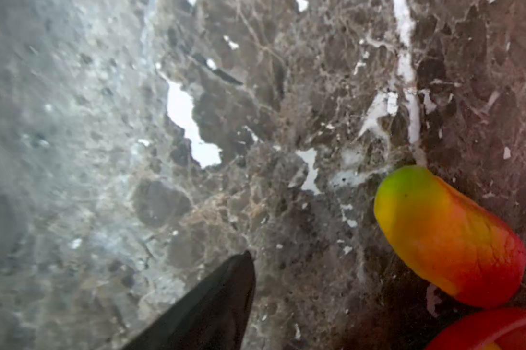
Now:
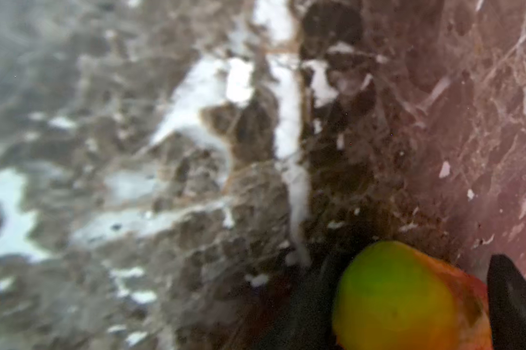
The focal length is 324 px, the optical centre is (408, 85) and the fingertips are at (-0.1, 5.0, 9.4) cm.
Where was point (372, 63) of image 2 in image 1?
[452, 87]
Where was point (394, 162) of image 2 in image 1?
[472, 147]
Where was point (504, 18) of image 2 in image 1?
out of view
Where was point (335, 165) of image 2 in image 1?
[438, 148]
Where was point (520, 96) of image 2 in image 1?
out of view
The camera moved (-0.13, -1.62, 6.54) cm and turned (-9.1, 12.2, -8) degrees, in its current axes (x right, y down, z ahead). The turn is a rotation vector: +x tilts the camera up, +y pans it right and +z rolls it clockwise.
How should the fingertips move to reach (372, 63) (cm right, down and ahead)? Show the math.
In image 1: (452, 87)
Lens distortion: small
With the camera's turn undone = (452, 87) rotated by (9.1, -12.2, 8) degrees = (386, 37)
Shift in y = 37 - 63 = -26 px
Pixels from centre = 37 - 85 = -48 px
Depth = (focal length × move down - pixels from centre × move ahead) / shift = (324 × (-1.62) - (-48) × 6.54) / (-26) = (-524.88 - (-313.92)) / (-26) = -210.96 / (-26) = 8.1 cm
Right of the camera = (x - centre x) × depth / focal length = (372 - 408) × 8.1 / 324 = -0.9 cm
Down from the camera = (y - centre y) × depth / focal length = (63 - 85) × 8.1 / 324 = -0.5 cm
From the fingertips = (right, down, depth) - fingertips = (-0.9, -0.5, 8.1) - (-0.1, 5.0, 9.4) = (-0.8, -5.5, -1.3) cm
Between the fingers? no
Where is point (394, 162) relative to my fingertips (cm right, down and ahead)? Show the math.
In image 1: (472, 147)
Lens distortion: small
With the camera's turn undone = (472, 147) rotated by (9.1, -12.2, 8) degrees = (396, 97)
Shift in y = 97 - 162 = -65 px
Pixels from centre = 97 - 85 = 12 px
Depth = (focal length × move down - pixels from centre × move ahead) / shift = (324 × (-1.62) - 12 × 6.54) / (-65) = (-524.88 - 78.48) / (-65) = -603.36 / (-65) = 9.3 cm
Right of the camera = (x - centre x) × depth / focal length = (394 - 408) × 9.3 / 324 = -0.4 cm
Down from the camera = (y - centre y) × depth / focal length = (162 - 85) × 9.3 / 324 = 2.2 cm
From the fingertips = (right, down, depth) - fingertips = (-0.4, 2.2, 9.3) - (-0.1, 5.0, 9.4) = (-0.3, -2.8, -0.1) cm
Between the fingers? no
